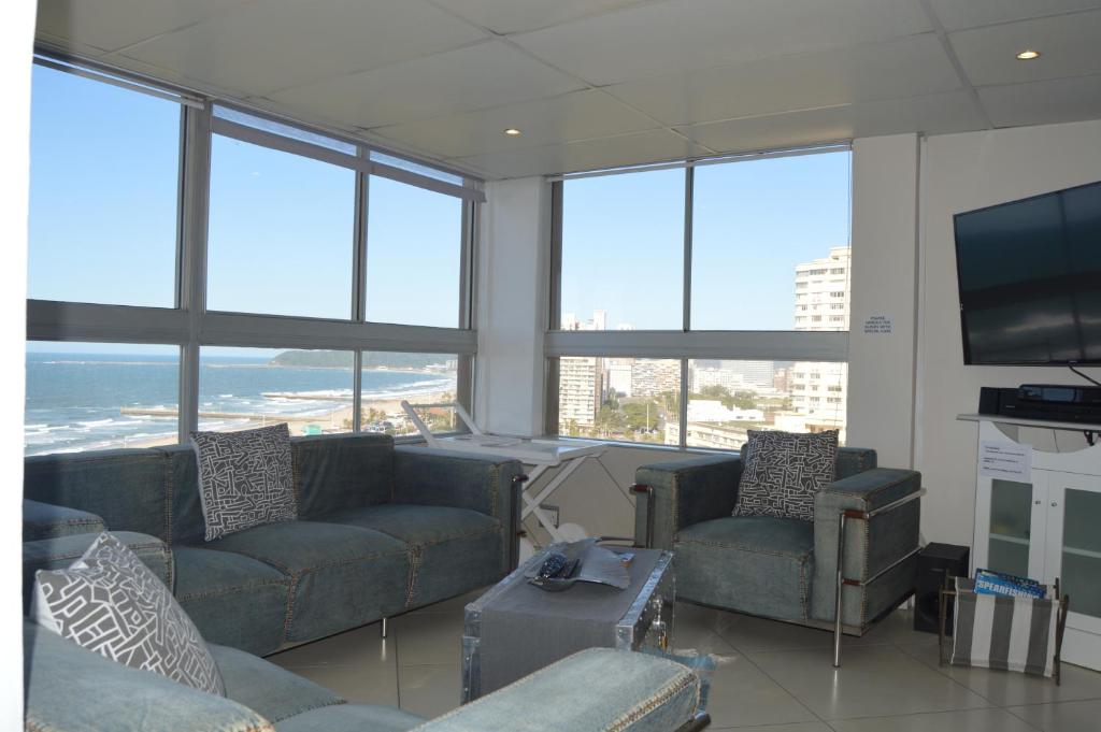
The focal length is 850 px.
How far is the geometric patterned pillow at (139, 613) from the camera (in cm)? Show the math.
Edges: (33, 584), (223, 679)
Physical span: about 37.0 cm
Span in the image = sqrt((223 - 33)^2 + (679 - 584)^2) = 212 px
Distance = focal length * physical span / span in the image = 850 * 37.0 / 212 = 148.3 cm
